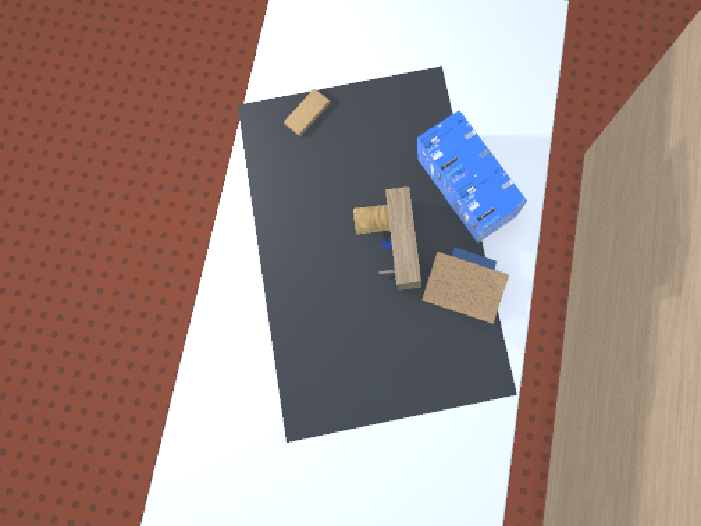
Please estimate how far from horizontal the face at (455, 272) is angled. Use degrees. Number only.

15

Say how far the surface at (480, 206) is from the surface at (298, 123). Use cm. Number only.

38.6

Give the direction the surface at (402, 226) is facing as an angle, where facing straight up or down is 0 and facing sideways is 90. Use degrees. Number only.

0

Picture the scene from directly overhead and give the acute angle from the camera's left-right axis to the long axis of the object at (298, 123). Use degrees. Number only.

50

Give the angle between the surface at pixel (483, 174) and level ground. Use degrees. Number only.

0

